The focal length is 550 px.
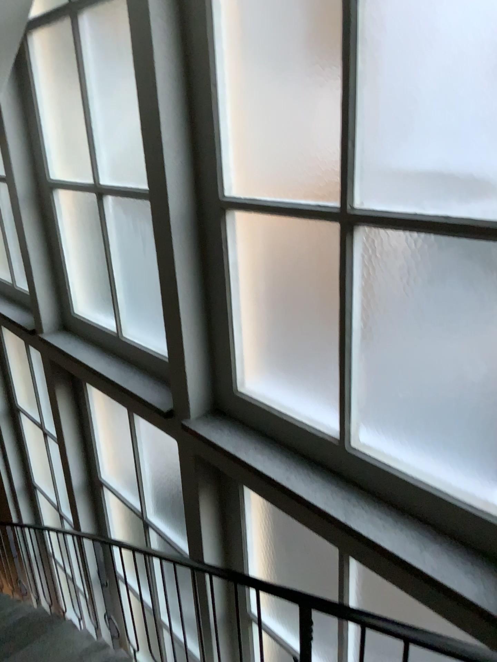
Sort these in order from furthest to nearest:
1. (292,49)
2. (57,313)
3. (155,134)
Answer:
(57,313) > (155,134) > (292,49)

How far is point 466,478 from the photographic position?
1.64 metres

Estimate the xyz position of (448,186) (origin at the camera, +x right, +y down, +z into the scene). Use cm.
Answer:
(53, -37, 146)

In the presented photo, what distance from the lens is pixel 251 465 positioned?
214 centimetres

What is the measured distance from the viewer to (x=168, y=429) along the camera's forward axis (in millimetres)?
2666

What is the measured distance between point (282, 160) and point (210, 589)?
176 centimetres

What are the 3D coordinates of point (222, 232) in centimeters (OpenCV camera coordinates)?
(-10, -37, 222)

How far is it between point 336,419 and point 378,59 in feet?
3.93

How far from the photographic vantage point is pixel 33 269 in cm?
366

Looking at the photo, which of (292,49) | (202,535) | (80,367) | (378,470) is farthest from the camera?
(80,367)

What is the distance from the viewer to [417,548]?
1.71 m

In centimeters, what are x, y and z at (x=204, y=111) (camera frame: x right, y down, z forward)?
(-16, -81, 210)

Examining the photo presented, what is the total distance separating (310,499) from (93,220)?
220 cm

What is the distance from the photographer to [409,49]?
1.44 m

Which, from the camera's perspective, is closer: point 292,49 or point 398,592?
point 292,49

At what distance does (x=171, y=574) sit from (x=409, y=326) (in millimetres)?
1717

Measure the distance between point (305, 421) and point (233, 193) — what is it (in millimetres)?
938

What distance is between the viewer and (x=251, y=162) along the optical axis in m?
2.02

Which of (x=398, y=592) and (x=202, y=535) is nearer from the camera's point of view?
(x=398, y=592)

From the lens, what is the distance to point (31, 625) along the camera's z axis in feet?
14.8

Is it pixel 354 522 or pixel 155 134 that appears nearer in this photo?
pixel 354 522

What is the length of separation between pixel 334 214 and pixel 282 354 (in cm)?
65

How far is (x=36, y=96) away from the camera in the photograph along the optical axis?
129 inches
